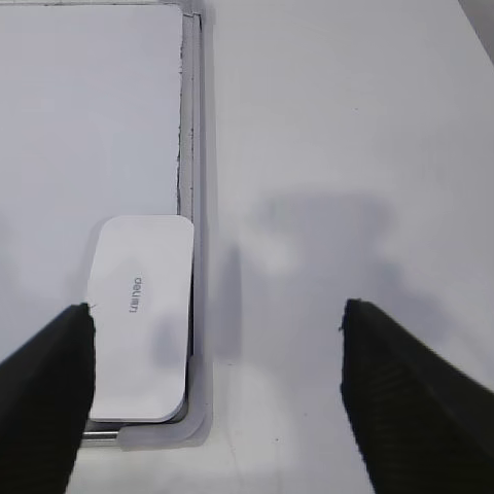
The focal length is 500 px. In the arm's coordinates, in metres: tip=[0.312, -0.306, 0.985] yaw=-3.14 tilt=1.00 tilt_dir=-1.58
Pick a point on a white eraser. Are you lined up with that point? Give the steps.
White eraser: pixel (142, 314)
Spot straight below the gripper: (204, 460)
Gap right in the image ≈ -0.035 m
Gap up in the image ≈ 0.069 m
Image right, in the arm's axes = (cos(yaw), sin(yaw)) = (cos(-3.14), sin(-3.14)) = (-1.000, -0.002)
Image up, in the arm's axes = (-sin(yaw), cos(yaw)) = (0.002, -1.000)
Move = gap right × image right + gap up × image up = -0.035 × (-1.000, -0.002) + 0.069 × (0.002, -1.000) = (0.035, -0.069) m
Target = tip + move = (0.312, -0.306) + (0.035, -0.069) = (0.347, -0.375) m
Distance to move = √(0.035² + (-0.069)²) = 0.077 m
Lined up (within 0.02 m)? 0.077 ≥ 0.02, so no
